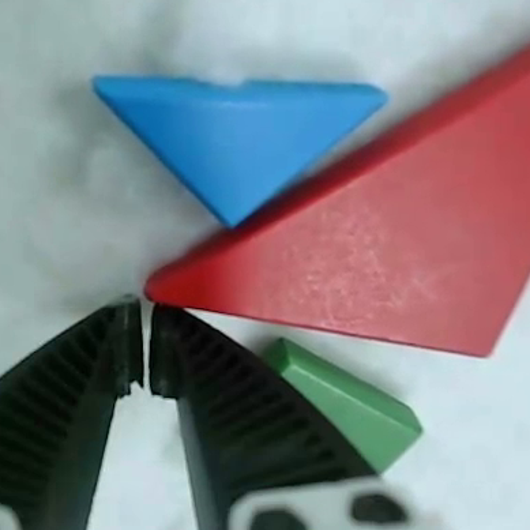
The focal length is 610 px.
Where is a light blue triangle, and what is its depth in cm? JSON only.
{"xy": [241, 127], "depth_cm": 10.0}
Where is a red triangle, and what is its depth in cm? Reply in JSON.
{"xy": [383, 251], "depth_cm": 11.1}
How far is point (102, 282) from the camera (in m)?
0.122
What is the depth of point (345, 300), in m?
0.115
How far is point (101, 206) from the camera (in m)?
0.115
